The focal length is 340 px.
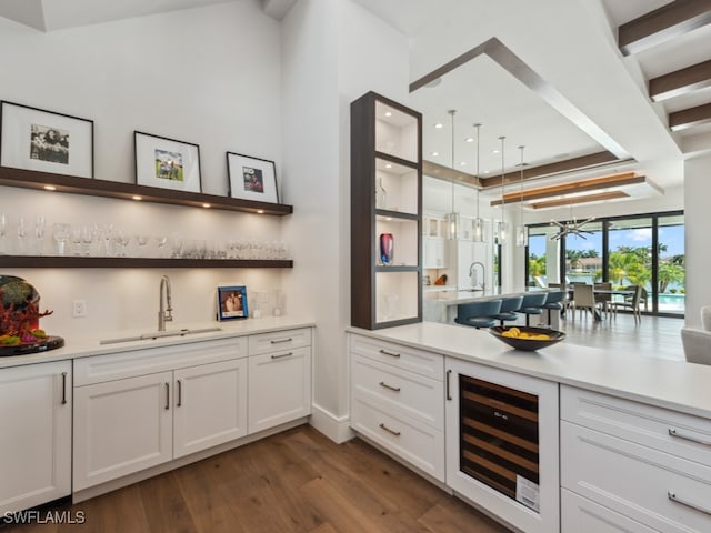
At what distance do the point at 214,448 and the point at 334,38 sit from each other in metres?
3.07

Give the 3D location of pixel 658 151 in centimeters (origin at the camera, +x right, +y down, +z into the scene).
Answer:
(466, -177, 528)

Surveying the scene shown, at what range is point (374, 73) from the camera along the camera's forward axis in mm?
2775

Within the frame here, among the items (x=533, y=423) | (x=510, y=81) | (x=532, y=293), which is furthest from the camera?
(x=532, y=293)

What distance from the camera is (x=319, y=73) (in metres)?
2.74

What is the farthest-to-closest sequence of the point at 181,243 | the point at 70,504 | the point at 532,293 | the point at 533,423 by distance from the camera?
the point at 532,293 → the point at 181,243 → the point at 70,504 → the point at 533,423

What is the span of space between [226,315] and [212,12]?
2.57 metres

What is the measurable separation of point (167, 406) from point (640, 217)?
1119cm

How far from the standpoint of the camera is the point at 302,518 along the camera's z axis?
1.78m

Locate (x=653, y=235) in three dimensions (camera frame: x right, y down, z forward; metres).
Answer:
(7.60, -0.78, 8.73)

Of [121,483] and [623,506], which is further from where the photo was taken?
[121,483]

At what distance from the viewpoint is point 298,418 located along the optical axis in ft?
8.84

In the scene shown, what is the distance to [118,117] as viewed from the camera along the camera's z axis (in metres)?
2.44

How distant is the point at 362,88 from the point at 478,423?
246 centimetres

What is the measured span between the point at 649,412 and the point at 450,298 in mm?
2863

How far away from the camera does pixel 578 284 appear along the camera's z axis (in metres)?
7.58

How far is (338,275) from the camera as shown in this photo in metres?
2.56

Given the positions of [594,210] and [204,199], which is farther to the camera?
[594,210]

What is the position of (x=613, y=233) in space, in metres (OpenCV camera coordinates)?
(7.11, -0.90, 9.43)

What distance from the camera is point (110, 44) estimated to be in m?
2.42

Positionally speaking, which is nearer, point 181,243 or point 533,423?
point 533,423

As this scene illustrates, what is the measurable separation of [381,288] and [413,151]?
1122 millimetres

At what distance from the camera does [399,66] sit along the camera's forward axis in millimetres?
2934
